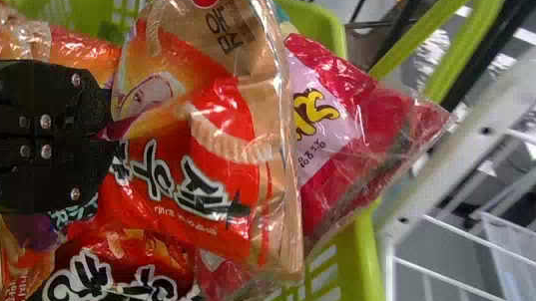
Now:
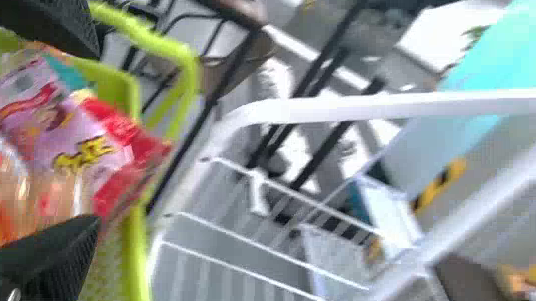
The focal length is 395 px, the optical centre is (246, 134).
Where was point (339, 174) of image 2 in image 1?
[525, 153]
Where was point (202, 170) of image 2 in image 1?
[479, 151]
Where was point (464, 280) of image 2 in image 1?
out of view
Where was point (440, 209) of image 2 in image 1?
out of view
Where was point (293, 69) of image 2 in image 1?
[454, 31]
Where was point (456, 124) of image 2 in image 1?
out of view
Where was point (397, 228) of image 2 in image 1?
out of view
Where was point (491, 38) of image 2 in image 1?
out of view
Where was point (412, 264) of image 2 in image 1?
out of view
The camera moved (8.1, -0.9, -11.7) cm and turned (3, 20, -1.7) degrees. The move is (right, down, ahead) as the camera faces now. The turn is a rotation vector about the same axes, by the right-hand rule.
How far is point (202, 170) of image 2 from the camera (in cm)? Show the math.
Same point in image 1: (479, 151)
Lens distortion: small
With the camera's turn undone = (479, 151) rotated by (-3, -20, 1.7) degrees = (319, 173)
Disparity in x = 319 − 202 = 117 px
Pixels from centre = 319 − 246 = 73 px
Depth = (focal length × move right − pixels from centre × move ahead) / disparity = (395 × 8.1 − 73 × (-11.7)) / 117 = (3199.5 − (-854.1)) / 117 = 4053.6 / 117 = 34.6 cm
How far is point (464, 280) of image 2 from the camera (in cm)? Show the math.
Same point in image 1: out of view, so can't triangulate
Depth by eye ≈ 102.3 cm
